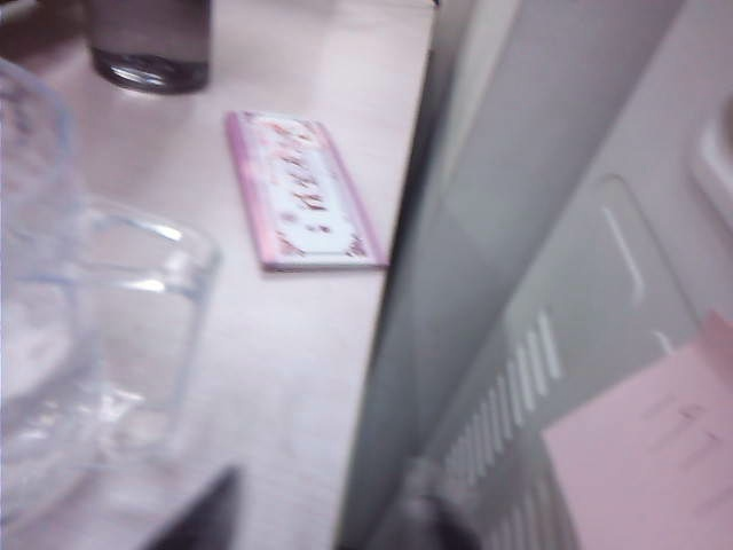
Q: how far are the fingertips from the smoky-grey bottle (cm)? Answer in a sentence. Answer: The smoky-grey bottle lies roughly 29.5 centimetres from the fingertips.
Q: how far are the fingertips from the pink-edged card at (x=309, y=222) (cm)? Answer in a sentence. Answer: The pink-edged card at (x=309, y=222) lies roughly 17.4 centimetres from the fingertips.
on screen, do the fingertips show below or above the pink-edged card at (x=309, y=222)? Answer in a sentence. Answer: In the image, the fingertips are below the pink-edged card at (x=309, y=222).
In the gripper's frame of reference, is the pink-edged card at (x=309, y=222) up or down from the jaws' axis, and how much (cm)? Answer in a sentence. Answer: The TCP, moving up or down in gripper coordinates to center on the pink-edged card at (x=309, y=222), needs to go 2.1 centimetres down.
